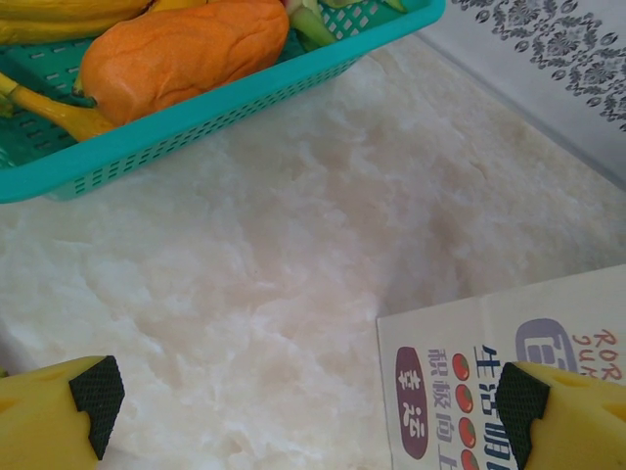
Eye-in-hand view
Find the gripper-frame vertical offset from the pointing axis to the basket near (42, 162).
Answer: 3.2 cm up.
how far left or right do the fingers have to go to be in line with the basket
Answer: 10.8 cm left.
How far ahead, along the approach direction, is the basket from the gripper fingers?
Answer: 8.1 cm.
